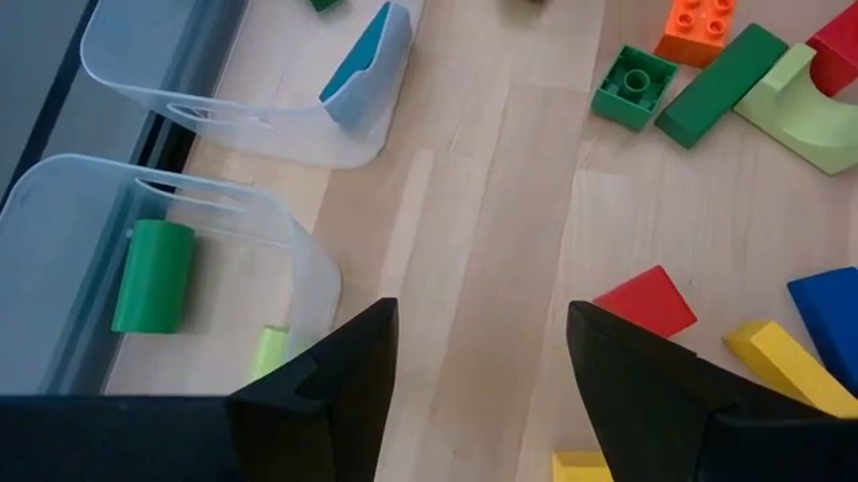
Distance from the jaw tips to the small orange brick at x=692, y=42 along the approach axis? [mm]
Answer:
163 mm or so.
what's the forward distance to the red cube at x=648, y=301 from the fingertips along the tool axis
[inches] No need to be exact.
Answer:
I'd say 3 in.
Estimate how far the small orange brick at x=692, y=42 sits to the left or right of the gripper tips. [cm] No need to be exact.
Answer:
Approximately 13 cm to the right.
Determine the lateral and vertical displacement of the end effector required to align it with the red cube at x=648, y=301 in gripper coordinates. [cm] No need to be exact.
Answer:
Move the gripper 9 cm to the right and 4 cm down.
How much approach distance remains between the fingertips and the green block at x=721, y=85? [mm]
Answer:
About 152 mm along the axis.
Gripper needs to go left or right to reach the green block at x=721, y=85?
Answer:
My answer: right.
